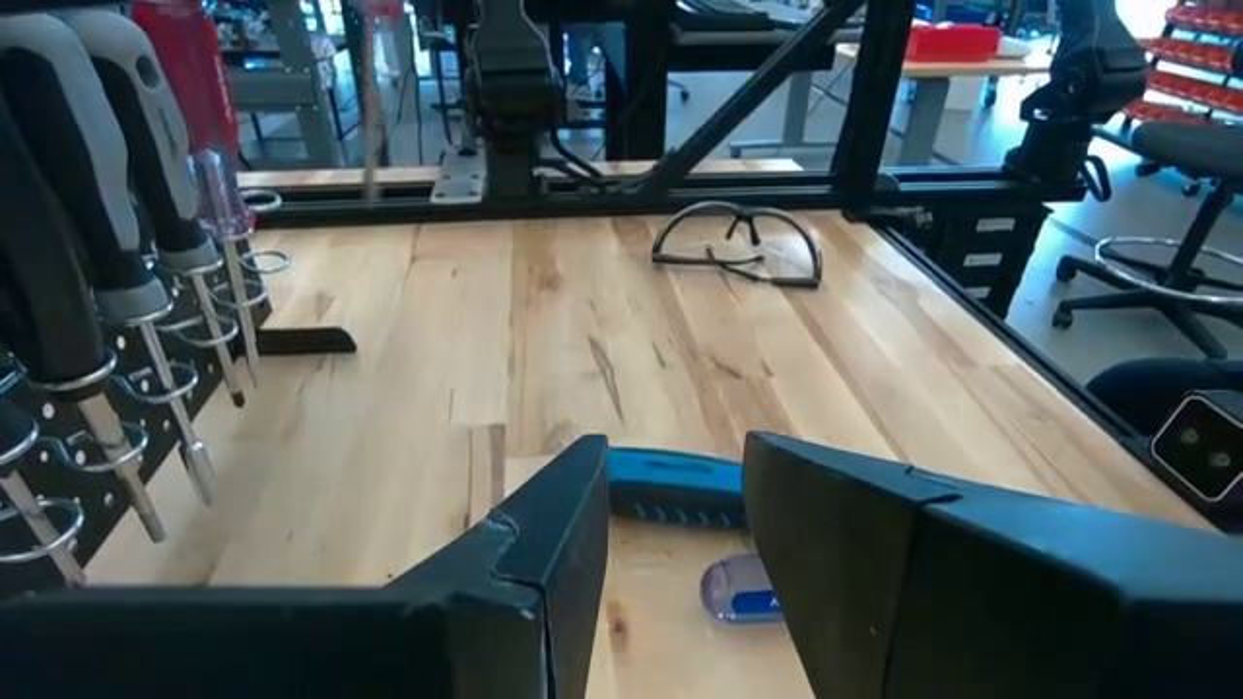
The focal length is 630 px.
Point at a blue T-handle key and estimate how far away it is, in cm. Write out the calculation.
Pixel: (671, 486)
Edge pixels: (672, 522), (681, 453)
Span in the image = sqrt((681 - 672)^2 + (522 - 453)^2) = 70 px
Real span: about 3.4 cm
Depth = focal length * real span / span in the image = 630 * 3.4 / 70 = 30.6 cm
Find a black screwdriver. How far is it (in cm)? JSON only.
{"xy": [63, 113], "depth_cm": 19.7}
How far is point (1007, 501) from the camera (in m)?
0.060
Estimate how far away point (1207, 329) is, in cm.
188.9
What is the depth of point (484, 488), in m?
0.337
